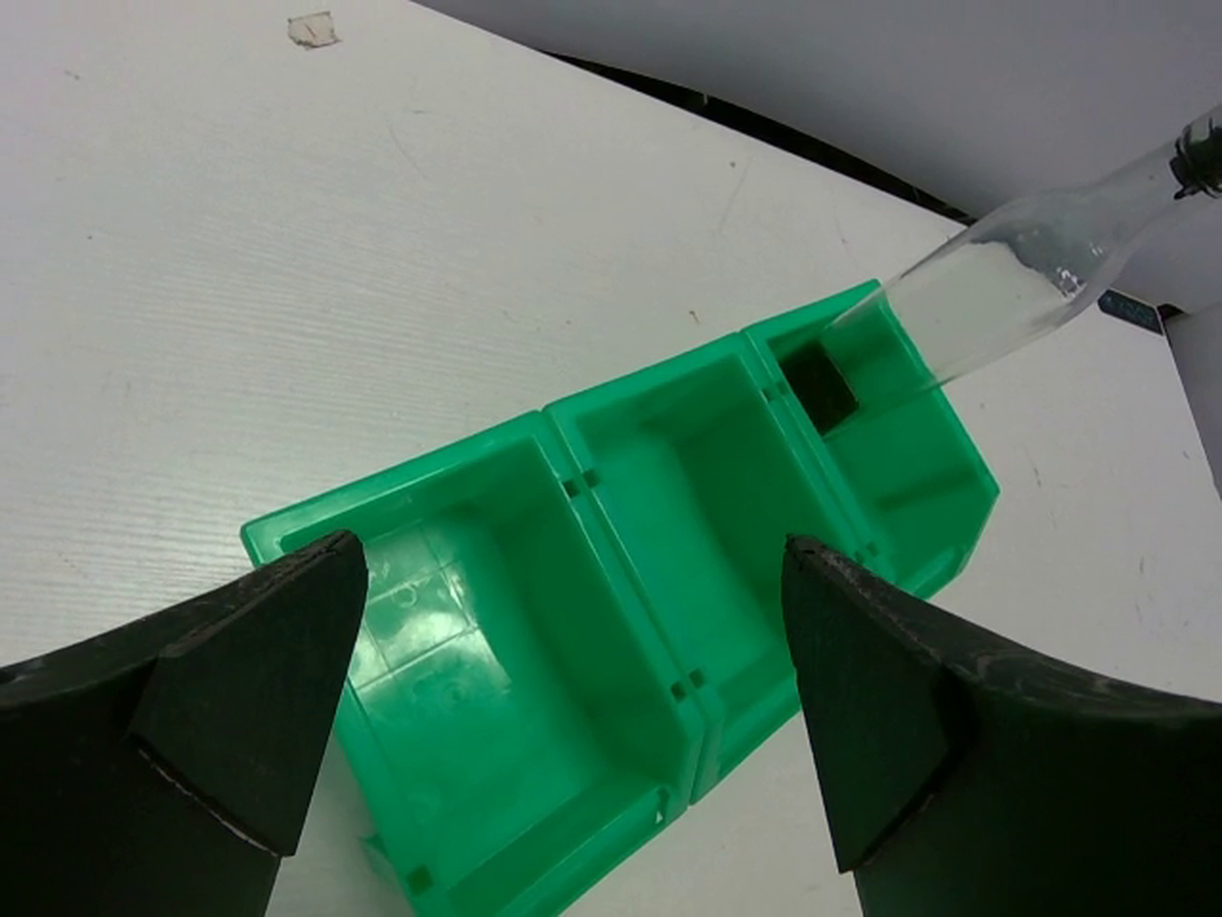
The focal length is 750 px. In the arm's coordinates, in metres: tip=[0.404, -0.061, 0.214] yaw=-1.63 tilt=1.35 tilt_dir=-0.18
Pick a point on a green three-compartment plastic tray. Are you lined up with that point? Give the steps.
Green three-compartment plastic tray: pixel (573, 449)
Spot straight below the gripper: (364, 681)
Offset right in the picture ≈ 0.055 m
Offset up in the picture ≈ 0.084 m
Picture right, in the arm's axes = (cos(yaw), sin(yaw)) = (cos(-1.63), sin(-1.63)) = (-0.059, -0.998)
Picture up, in the arm's axes = (-sin(yaw), cos(yaw)) = (0.998, -0.059)
Move = offset right × picture right + offset up × picture up = 0.055 × (-0.059, -0.998) + 0.084 × (0.998, -0.059) = (0.081, -0.060) m
New position = tip + move = (0.404, -0.061) + (0.081, -0.060) = (0.485, -0.121) m
Distance to move = √(0.081² + (-0.060)²) = 0.101 m
Lined up (within 0.02 m)? 0.101 ≥ 0.02, so no
